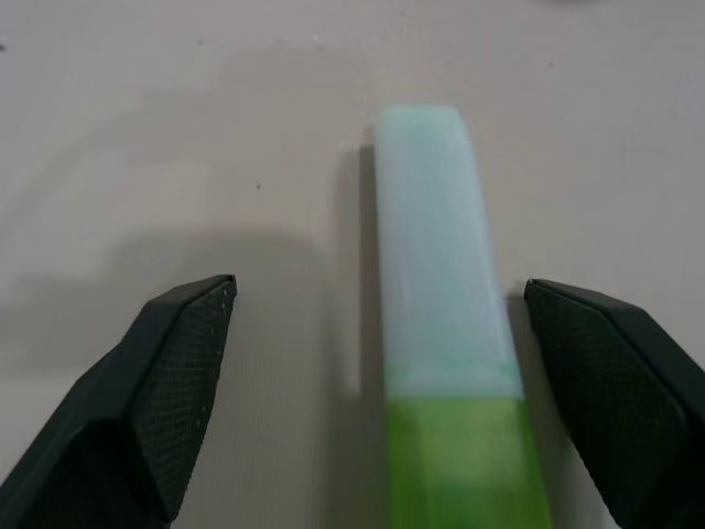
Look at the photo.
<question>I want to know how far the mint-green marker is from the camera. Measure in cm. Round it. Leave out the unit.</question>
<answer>8</answer>
